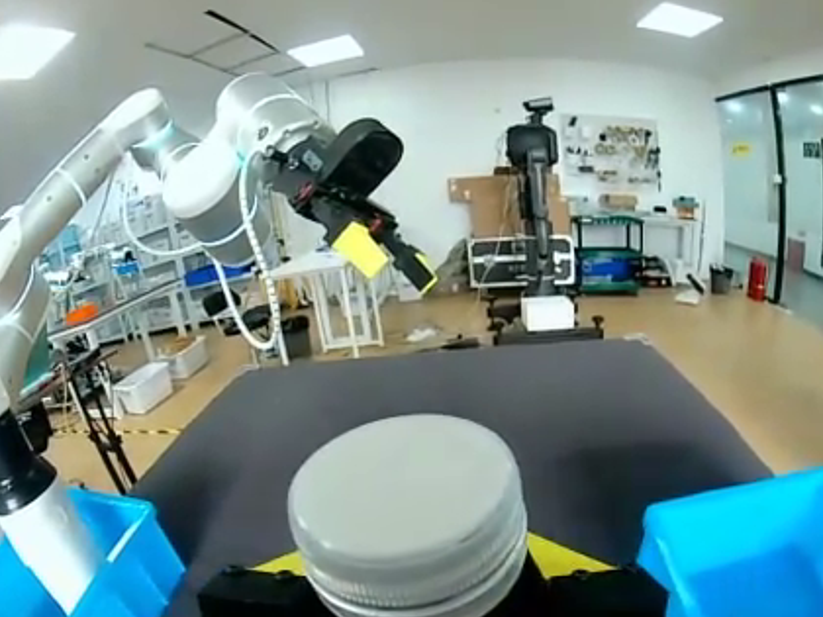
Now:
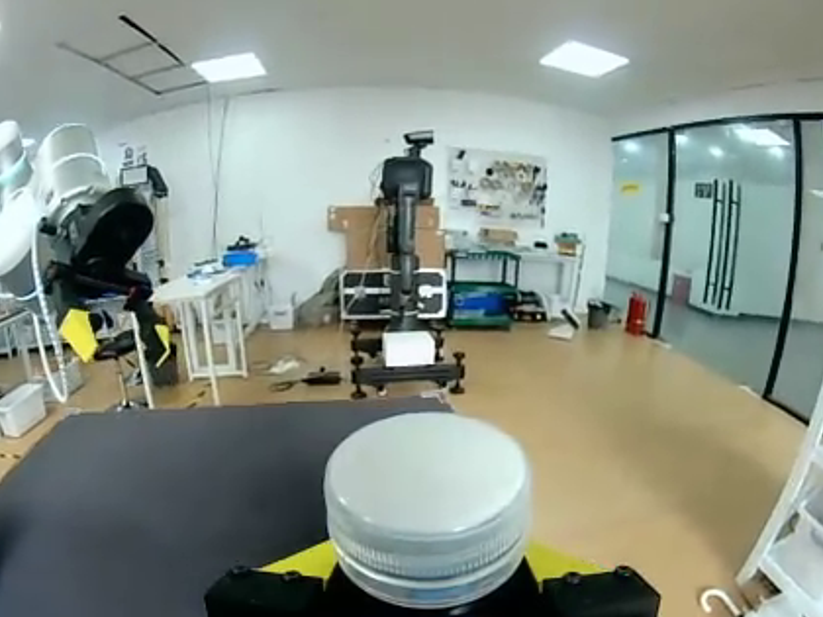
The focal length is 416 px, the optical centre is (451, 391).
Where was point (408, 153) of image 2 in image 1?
[530, 121]
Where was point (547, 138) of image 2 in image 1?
[655, 101]
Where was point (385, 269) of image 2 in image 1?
[518, 236]
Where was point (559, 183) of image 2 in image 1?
[671, 146]
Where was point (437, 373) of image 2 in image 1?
[580, 336]
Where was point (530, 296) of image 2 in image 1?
[653, 261]
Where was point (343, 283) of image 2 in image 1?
[472, 252]
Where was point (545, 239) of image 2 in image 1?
[664, 204]
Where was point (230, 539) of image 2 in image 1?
hidden
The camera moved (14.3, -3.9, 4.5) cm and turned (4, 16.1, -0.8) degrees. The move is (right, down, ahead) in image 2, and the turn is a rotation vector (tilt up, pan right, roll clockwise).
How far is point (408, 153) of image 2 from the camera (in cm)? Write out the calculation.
In image 1: (530, 121)
Lens distortion: too large to triangulate
Depth by eye ≈ 221.3 cm
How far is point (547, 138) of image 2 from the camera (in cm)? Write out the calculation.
In image 1: (655, 101)
Lens distortion: too large to triangulate
Depth by eye ≈ 392.9 cm
